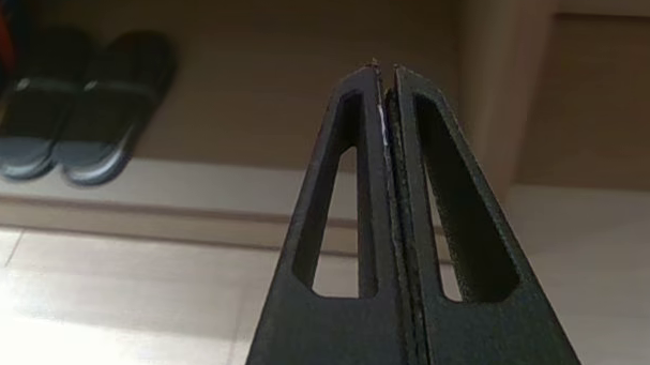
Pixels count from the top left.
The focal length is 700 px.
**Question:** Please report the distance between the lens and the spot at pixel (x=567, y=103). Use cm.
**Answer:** 105.4cm

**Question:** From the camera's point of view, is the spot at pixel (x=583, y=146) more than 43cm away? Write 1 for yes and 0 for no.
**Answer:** 1

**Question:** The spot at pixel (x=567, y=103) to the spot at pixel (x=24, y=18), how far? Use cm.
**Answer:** 82.9cm

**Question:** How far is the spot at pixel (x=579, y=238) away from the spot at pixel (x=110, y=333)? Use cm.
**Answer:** 59.0cm

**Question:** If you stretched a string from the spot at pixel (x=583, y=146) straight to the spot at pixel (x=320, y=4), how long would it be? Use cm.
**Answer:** 45.5cm

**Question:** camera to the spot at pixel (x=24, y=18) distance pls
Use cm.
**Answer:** 102.2cm

